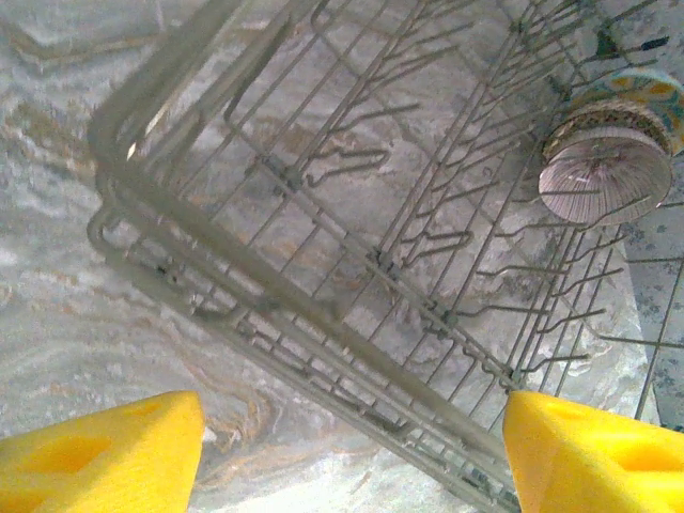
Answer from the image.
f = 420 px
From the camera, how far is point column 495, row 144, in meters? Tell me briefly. Estimated at 0.465 metres.
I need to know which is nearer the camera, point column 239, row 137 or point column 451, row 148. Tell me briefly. Point column 239, row 137.
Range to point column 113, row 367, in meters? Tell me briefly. It's 0.278 metres away.
